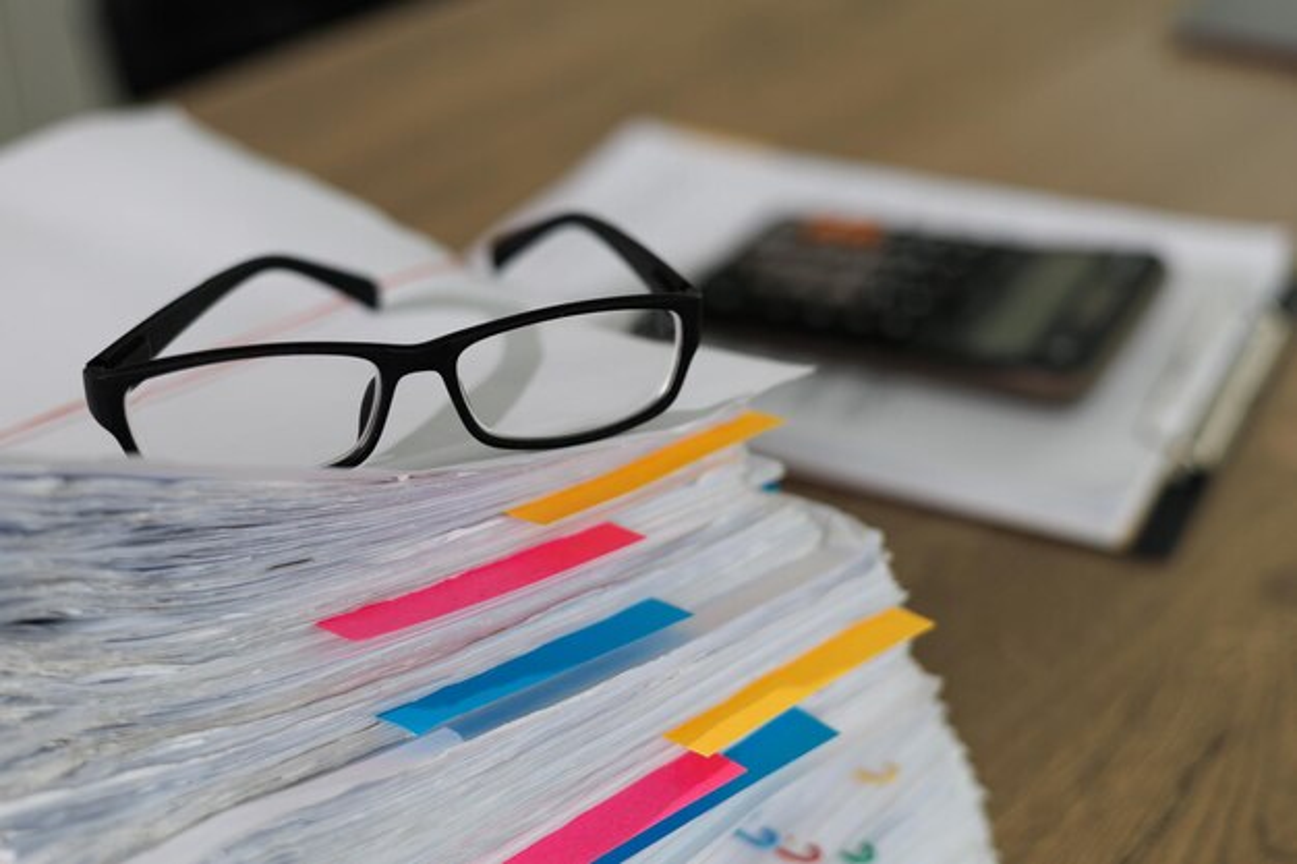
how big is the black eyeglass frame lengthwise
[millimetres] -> 121 mm
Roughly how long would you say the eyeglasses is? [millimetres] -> 126 mm
